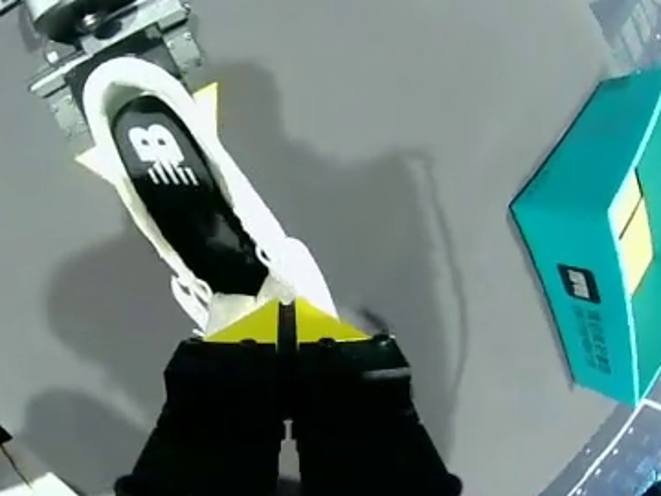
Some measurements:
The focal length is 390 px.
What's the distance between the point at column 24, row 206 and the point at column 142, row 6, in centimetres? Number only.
20.6
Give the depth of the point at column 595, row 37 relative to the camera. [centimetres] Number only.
44.3
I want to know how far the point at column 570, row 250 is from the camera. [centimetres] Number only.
36.8
